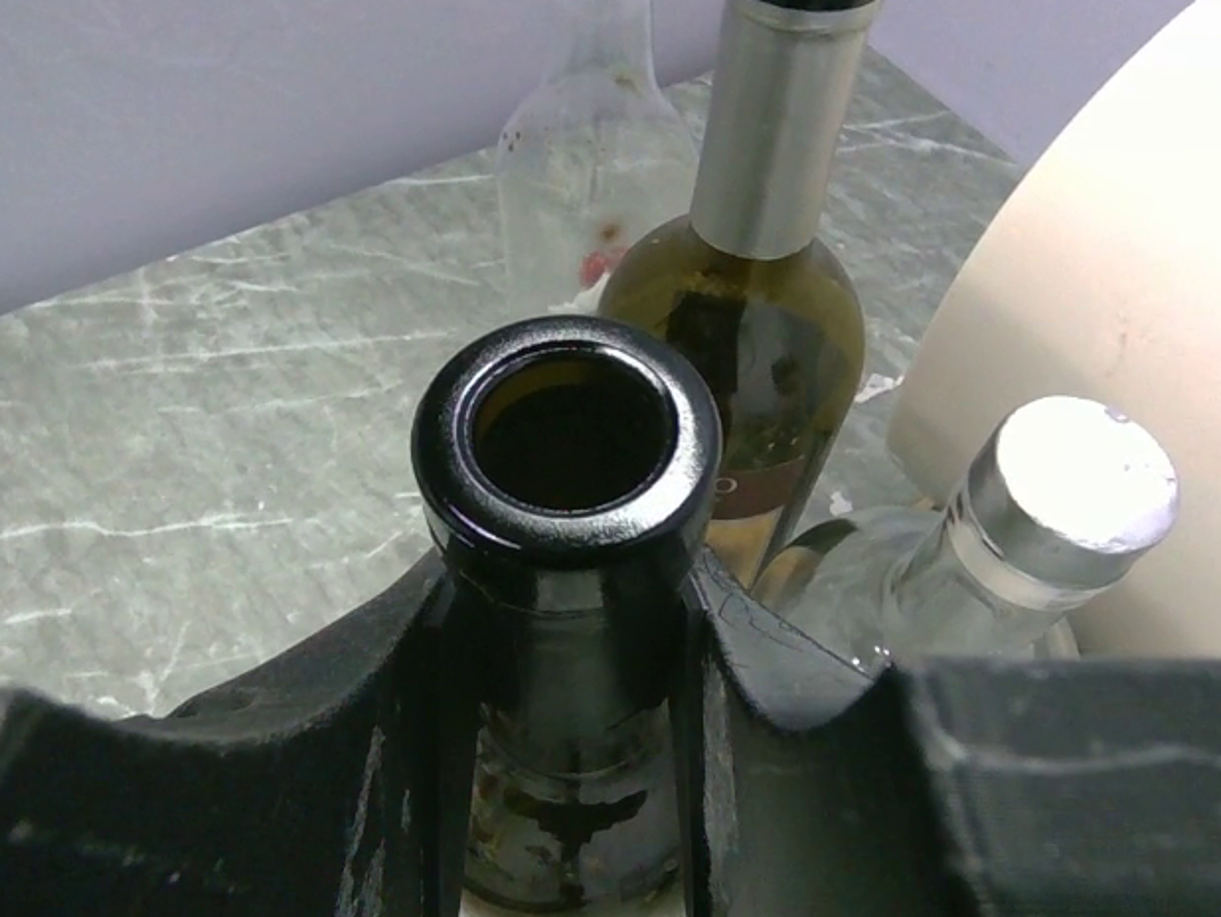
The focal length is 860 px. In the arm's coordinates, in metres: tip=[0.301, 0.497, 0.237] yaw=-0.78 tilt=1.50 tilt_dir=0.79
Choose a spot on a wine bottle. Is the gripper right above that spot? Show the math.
Wine bottle: pixel (732, 281)
Where the gripper would land: (583, 552)
Error right in the picture ≈ 0.032 m
Error up in the picture ≈ 0.075 m
Picture right, in the arm's axes = (cos(yaw), sin(yaw)) = (cos(-0.78), sin(-0.78)) = (0.711, -0.703)
Picture up, in the arm's axes = (-sin(yaw), cos(yaw)) = (0.703, 0.711)
Move = error right × picture right + error up × picture up = 0.032 × (0.711, -0.703) + 0.075 × (0.703, 0.711) = (0.075, 0.031) m
Goal = tip + move = (0.301, 0.497) + (0.075, 0.031) = (0.376, 0.528) m
Length of the move = √(0.075² + 0.031²) = 0.081 m
Lined up (within 0.02 m)? 0.081 ≥ 0.02, so no
